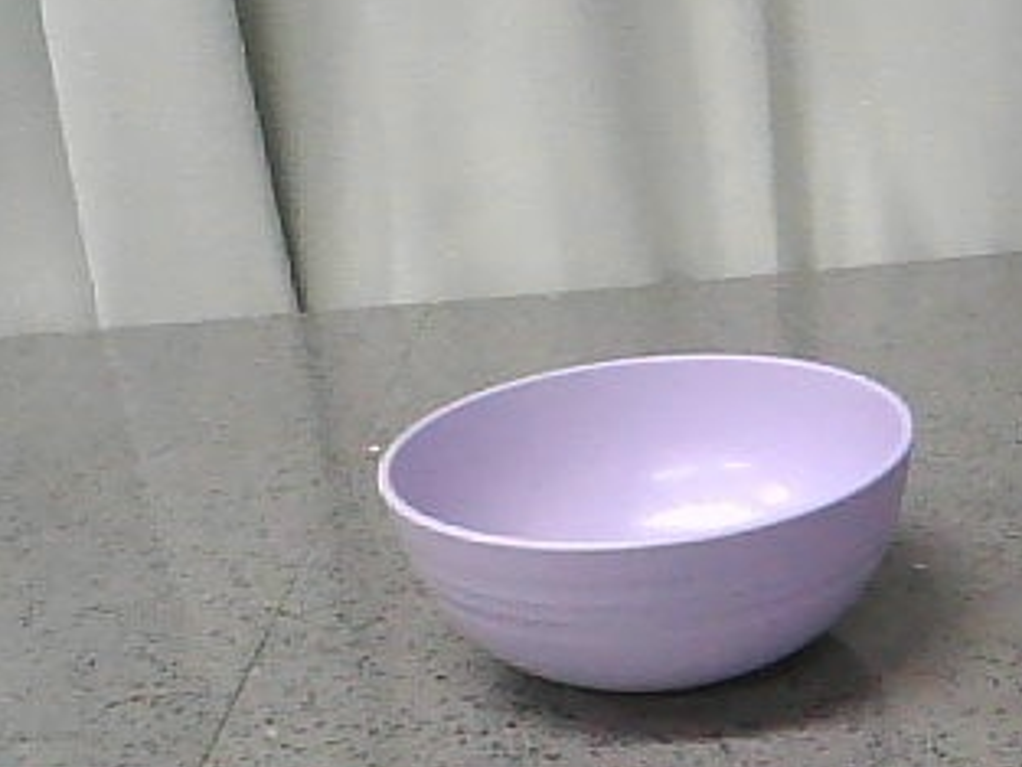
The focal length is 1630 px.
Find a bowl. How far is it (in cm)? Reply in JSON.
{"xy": [612, 507], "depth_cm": 45.9}
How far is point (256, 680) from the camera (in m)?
0.430
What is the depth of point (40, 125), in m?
0.756
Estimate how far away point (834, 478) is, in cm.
44.0
